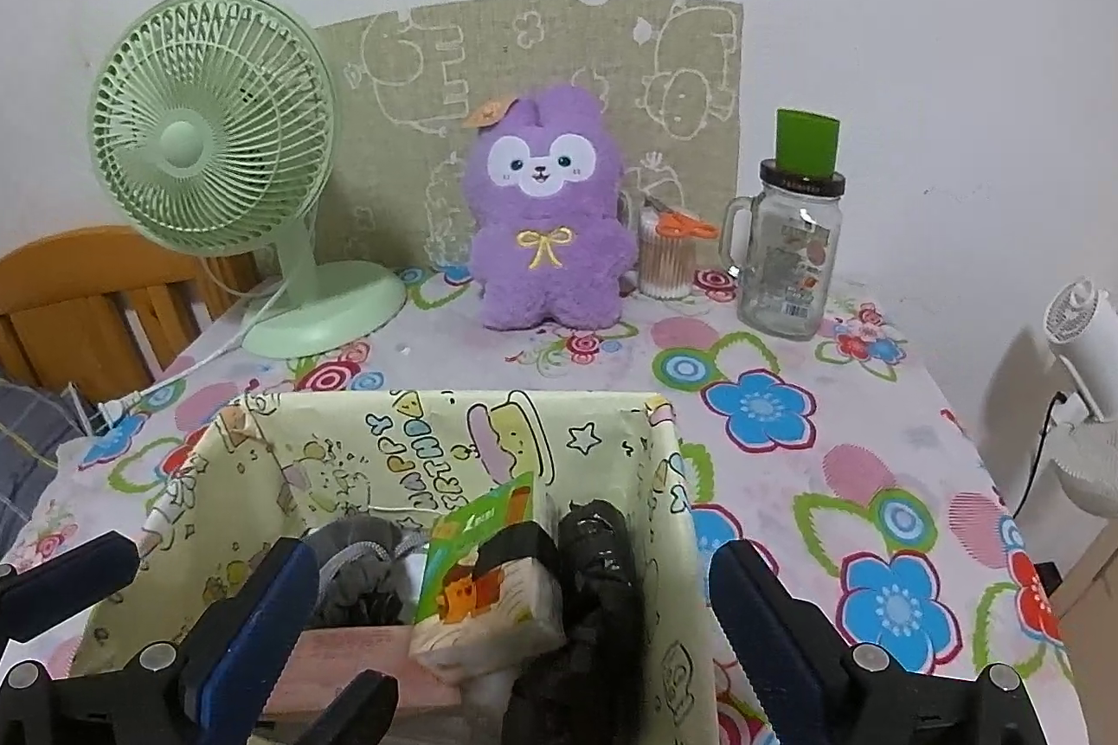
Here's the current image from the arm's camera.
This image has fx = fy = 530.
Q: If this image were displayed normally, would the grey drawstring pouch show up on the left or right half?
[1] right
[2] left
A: 2
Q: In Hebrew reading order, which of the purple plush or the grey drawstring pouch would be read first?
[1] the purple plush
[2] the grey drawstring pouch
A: 1
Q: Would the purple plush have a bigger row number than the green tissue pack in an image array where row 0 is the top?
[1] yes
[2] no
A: 2
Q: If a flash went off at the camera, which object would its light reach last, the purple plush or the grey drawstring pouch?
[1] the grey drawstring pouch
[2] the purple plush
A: 2
